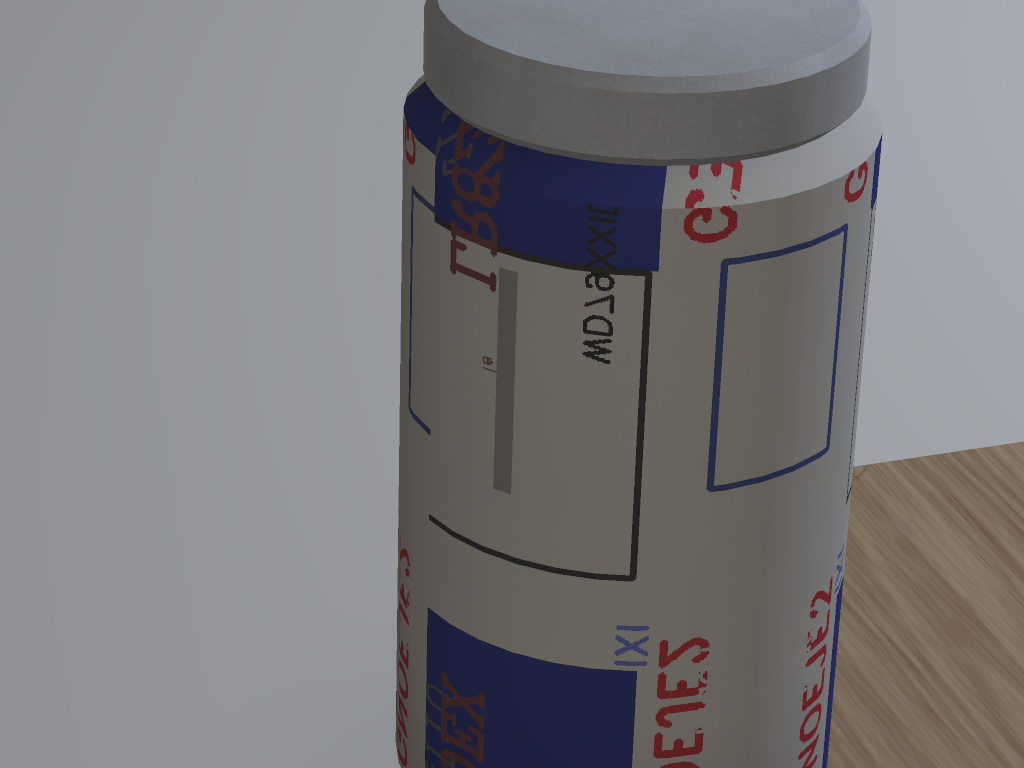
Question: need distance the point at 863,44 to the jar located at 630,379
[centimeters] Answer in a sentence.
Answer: They're about 6.6 cm apart.

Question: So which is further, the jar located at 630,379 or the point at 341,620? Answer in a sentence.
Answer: The point at 341,620 is further away.

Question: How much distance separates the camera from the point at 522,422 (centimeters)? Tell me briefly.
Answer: 50.5 cm.

